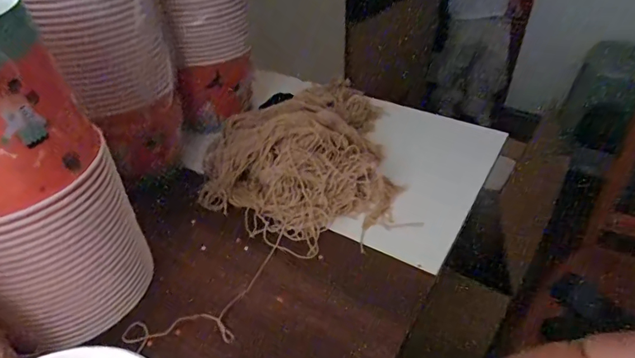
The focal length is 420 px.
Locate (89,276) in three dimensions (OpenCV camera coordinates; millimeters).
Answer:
(-238, 102, 442)

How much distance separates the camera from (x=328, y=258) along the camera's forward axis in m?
0.52

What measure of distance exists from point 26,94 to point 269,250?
0.30 meters

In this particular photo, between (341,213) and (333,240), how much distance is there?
0.04 m

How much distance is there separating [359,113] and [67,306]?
495 mm

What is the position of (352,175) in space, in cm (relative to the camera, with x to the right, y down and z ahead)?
(4.7, -0.4, 56.3)

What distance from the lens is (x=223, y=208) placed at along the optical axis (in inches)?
22.63

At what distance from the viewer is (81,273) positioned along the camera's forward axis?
43.4 cm

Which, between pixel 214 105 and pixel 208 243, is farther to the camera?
pixel 214 105

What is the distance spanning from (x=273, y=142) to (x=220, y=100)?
16.3cm

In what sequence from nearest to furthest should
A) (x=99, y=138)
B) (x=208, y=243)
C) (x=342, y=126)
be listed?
(x=99, y=138) → (x=208, y=243) → (x=342, y=126)

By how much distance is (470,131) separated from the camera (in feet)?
2.46

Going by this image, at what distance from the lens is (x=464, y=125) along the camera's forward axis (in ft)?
2.45

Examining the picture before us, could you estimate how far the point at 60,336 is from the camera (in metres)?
0.43

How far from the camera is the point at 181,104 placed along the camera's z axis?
61.6 cm

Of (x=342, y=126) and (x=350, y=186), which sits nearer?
(x=350, y=186)

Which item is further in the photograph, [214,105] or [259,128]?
[214,105]

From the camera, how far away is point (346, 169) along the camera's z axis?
1.835ft

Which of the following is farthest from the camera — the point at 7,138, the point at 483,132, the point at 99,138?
the point at 483,132

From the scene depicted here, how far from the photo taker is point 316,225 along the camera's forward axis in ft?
1.76

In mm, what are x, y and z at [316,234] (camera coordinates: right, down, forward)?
(-2, 70, 537)

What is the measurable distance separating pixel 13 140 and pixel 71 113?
60 mm

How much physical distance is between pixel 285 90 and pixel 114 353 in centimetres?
58.1
